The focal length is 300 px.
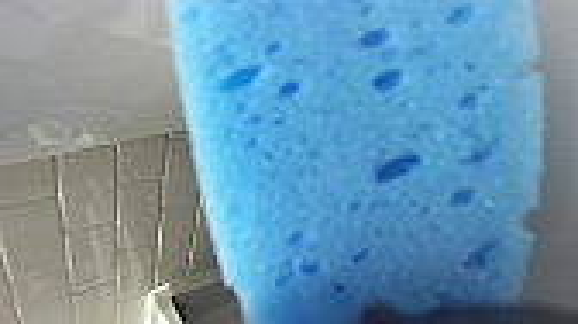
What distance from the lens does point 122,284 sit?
26.05 inches

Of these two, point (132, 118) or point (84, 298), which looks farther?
point (84, 298)

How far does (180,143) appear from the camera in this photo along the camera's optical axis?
556mm

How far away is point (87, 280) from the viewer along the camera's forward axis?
1.968ft

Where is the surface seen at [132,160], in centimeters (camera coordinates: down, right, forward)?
(-0.8, -25.8, 52.1)

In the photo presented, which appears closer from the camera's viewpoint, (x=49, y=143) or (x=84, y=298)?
(x=49, y=143)

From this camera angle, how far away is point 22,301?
1.751 ft

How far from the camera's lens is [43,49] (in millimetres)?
205

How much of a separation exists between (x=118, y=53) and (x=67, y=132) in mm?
84

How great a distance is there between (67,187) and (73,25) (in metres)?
0.362

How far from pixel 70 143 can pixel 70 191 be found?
278 mm

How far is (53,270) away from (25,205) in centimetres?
15.8

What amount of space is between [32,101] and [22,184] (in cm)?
30.0

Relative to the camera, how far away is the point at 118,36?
0.226m

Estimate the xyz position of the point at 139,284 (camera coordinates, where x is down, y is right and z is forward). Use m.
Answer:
(0.277, -0.328, 0.693)

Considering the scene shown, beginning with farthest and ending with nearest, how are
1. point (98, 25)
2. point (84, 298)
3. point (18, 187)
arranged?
1. point (84, 298)
2. point (18, 187)
3. point (98, 25)

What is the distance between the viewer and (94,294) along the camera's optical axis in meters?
0.631

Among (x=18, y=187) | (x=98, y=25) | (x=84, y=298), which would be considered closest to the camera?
(x=98, y=25)

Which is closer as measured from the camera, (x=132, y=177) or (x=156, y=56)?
(x=156, y=56)

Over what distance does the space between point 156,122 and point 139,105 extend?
3.1 centimetres

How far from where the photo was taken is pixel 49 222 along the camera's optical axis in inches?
19.30

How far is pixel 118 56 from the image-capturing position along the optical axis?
0.768ft

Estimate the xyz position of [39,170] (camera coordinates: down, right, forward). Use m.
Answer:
(0.009, -0.357, 0.441)
